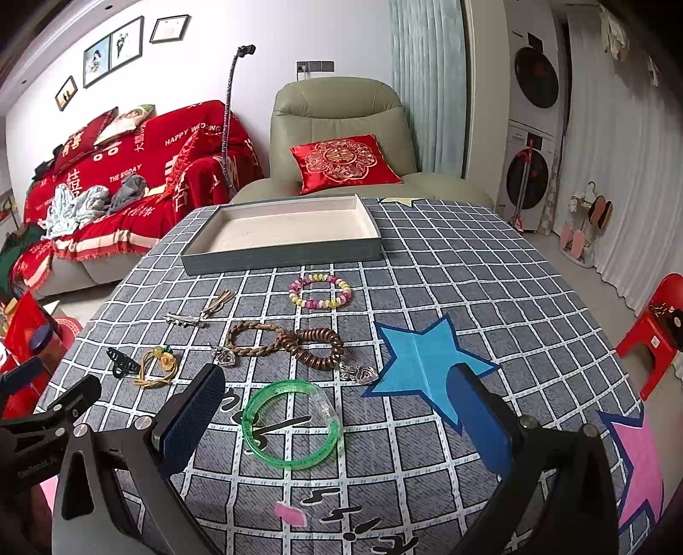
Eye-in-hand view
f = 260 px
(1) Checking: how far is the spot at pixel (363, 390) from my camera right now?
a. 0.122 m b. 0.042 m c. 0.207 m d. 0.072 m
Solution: c.
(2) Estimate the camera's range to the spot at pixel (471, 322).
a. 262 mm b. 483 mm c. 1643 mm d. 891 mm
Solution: a.
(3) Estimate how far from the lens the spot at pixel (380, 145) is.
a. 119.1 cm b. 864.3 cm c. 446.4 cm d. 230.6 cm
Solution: a.
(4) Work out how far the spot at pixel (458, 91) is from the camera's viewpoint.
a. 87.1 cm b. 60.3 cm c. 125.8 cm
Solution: a.
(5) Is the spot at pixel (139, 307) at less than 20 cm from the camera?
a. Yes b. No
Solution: b.
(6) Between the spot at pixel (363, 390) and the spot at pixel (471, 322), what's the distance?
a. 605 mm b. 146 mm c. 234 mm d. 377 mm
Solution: b.
